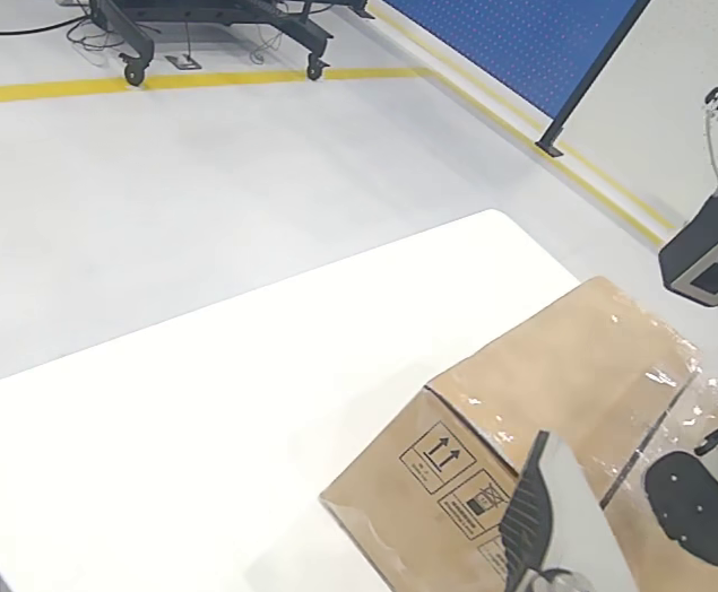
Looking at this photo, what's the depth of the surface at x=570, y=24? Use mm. 3161 mm
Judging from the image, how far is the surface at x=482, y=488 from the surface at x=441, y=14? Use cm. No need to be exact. 369 cm
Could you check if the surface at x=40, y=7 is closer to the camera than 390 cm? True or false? true
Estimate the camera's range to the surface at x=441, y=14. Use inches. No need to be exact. 141 in
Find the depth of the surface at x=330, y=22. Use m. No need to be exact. 3.45 m
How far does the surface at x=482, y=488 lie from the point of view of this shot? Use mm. 327 mm
